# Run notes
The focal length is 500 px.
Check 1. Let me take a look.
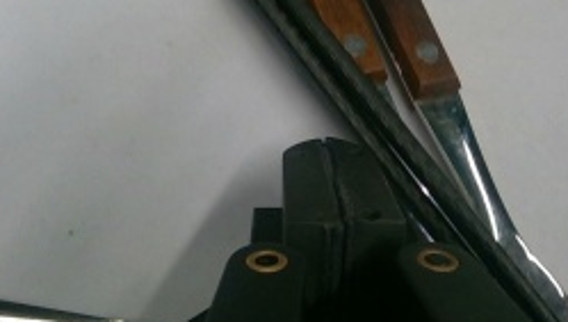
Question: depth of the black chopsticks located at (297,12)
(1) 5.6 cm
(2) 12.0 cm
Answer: (2) 12.0 cm

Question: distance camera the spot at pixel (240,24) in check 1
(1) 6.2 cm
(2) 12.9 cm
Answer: (2) 12.9 cm

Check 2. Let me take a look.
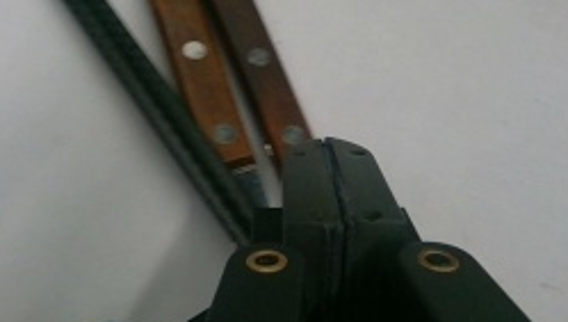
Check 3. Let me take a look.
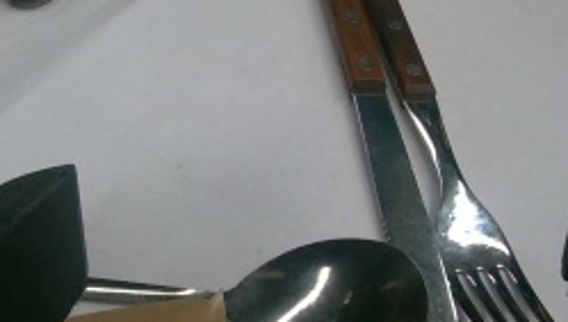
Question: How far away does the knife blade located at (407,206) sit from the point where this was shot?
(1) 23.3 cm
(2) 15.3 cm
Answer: (2) 15.3 cm

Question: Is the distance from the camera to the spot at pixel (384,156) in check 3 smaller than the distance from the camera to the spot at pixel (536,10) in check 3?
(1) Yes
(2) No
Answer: (1) Yes

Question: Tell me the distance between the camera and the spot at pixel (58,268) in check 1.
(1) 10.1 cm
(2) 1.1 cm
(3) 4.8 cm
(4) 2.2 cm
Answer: (1) 10.1 cm

